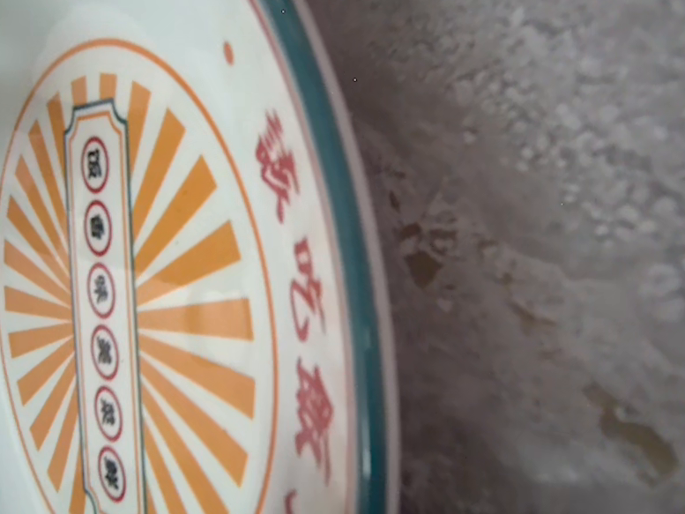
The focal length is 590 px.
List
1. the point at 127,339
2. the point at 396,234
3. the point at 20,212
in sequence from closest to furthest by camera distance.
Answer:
the point at 396,234, the point at 127,339, the point at 20,212

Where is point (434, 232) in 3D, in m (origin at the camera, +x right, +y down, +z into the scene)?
(0.013, -0.004, 0.091)

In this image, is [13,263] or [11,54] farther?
[13,263]

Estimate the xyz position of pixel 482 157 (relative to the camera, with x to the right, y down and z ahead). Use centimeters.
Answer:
(1.9, -1.3, 8.5)

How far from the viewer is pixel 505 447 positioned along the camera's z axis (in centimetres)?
8.7

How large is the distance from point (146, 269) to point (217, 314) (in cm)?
2.5

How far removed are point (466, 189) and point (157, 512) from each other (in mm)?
98

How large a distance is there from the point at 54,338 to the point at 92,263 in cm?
3.1

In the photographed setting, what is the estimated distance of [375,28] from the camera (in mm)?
94

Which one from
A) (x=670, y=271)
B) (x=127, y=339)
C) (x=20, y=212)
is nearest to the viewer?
(x=670, y=271)

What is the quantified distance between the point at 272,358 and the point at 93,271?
64mm

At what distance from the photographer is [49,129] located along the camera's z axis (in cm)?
14.9

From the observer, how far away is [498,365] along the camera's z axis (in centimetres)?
8.7

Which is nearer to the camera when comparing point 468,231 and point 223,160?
point 468,231

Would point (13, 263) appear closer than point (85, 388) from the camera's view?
No

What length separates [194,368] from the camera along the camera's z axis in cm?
12.1

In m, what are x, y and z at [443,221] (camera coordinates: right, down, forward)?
(0.015, -0.005, 0.090)

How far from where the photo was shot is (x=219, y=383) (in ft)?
0.383

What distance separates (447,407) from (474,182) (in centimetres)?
3.2

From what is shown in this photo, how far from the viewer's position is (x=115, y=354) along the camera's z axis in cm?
14.0

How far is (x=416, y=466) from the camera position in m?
0.097

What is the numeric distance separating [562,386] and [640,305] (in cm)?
1.4

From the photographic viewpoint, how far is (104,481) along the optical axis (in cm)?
14.8
